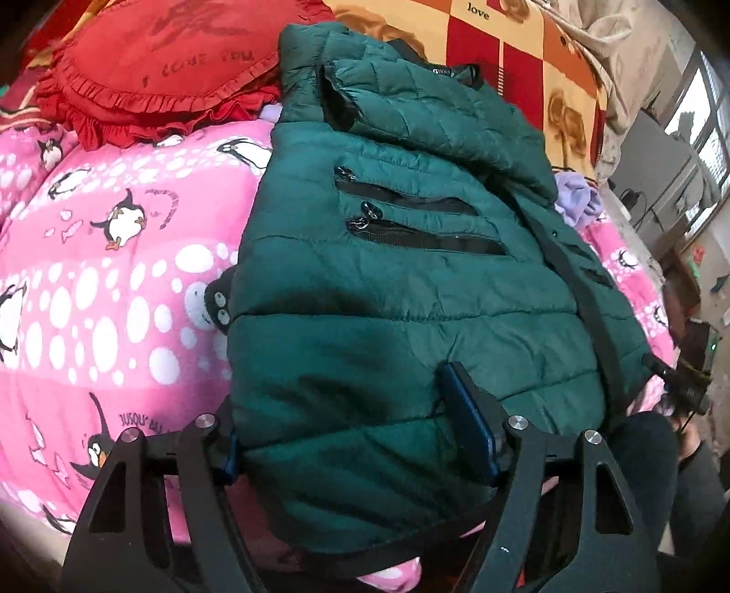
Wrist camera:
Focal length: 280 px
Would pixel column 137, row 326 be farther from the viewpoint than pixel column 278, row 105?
Nope.
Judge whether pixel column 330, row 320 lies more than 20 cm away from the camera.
Nope.
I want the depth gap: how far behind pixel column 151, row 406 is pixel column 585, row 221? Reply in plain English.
Along the optical axis, pixel column 585, row 221 is offset behind pixel column 151, row 406 by 38.9 cm.
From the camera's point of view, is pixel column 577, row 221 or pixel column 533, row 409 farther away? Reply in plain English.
Of pixel column 533, row 409 and pixel column 577, row 221, the one farther from the camera is pixel column 577, row 221.
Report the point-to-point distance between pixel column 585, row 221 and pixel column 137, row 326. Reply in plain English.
Taking depth into account, pixel column 585, row 221 and pixel column 137, row 326 are 74.2 cm apart.
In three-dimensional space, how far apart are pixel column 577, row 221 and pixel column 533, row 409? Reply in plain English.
The real-world distance between pixel column 577, row 221 and pixel column 533, row 409 is approximately 59.4 cm.
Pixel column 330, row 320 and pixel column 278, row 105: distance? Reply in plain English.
Measured point to point, pixel column 330, row 320 and pixel column 278, row 105 are 31.3 cm apart.
